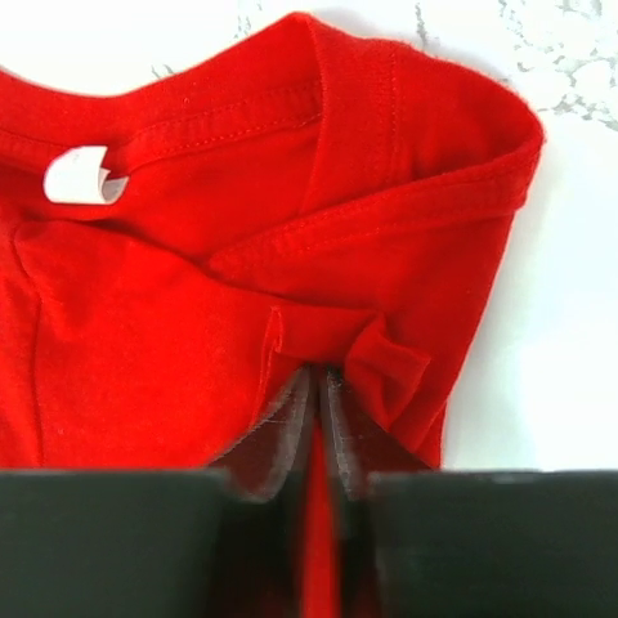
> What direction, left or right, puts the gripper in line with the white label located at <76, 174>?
Pretty sure it's left.
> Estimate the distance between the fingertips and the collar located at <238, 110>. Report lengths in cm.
8.1cm away.
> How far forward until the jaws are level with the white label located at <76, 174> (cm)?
Still 4.8cm.
